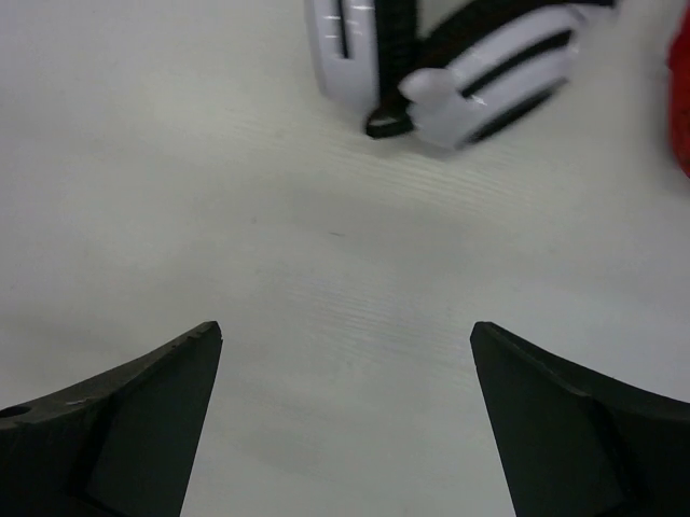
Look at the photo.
lens-to-point (x=596, y=24) distance = 266 millimeters.
point (x=659, y=486) z distance from camera = 61 millimeters.
point (x=585, y=350) vs point (x=653, y=472) farther = Point (x=585, y=350).
point (x=541, y=391) depth = 96 millimeters.
sensor-to-point (x=454, y=214) distance = 295 millimeters.
point (x=271, y=178) depth value = 308 millimeters.
